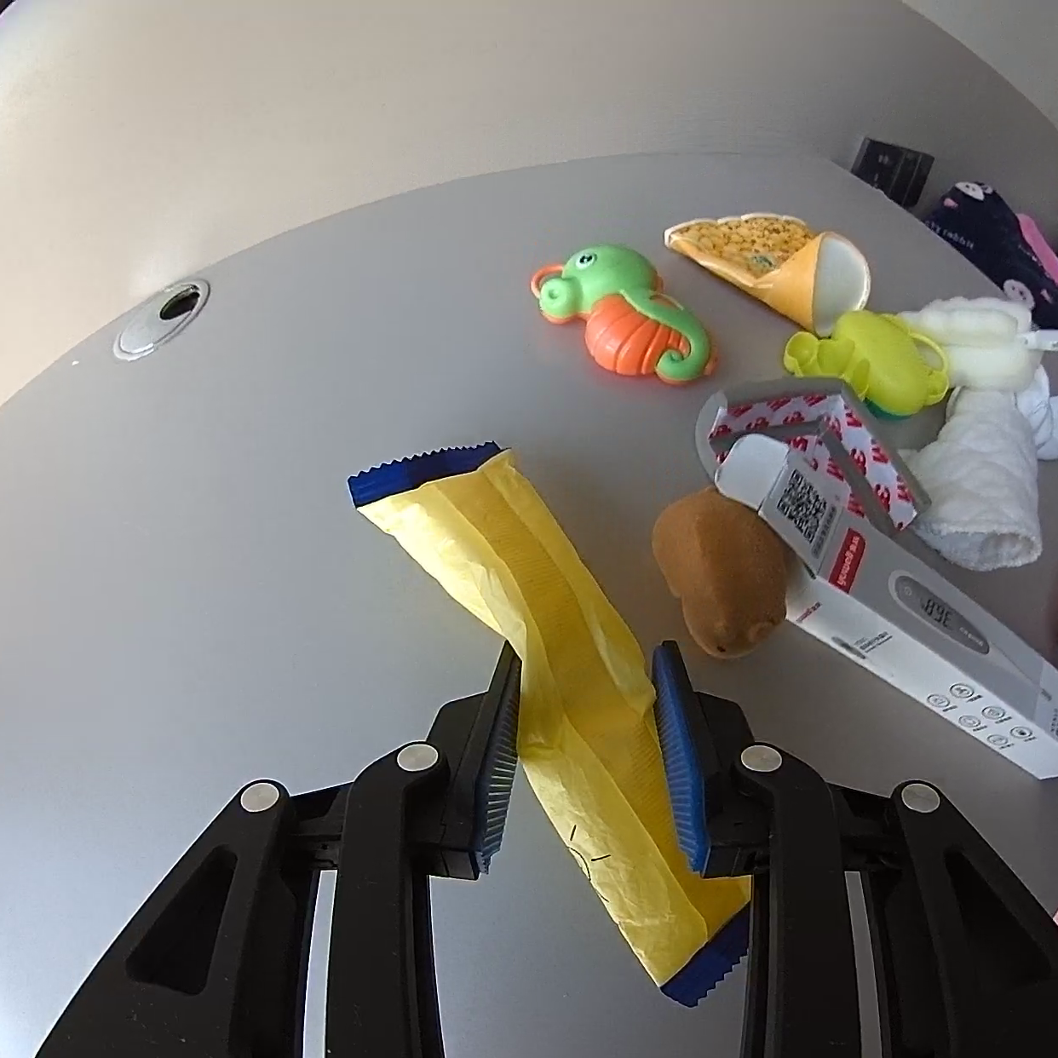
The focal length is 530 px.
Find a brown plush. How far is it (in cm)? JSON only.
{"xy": [720, 580], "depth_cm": 12.5}
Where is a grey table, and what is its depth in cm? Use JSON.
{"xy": [209, 529], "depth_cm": 14.5}
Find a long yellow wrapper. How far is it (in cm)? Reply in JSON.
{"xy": [498, 546], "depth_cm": 11.4}
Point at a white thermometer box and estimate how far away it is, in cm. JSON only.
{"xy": [933, 648], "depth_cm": 12.7}
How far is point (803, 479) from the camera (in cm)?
13.8
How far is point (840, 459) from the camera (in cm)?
17.2
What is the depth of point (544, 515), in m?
0.124
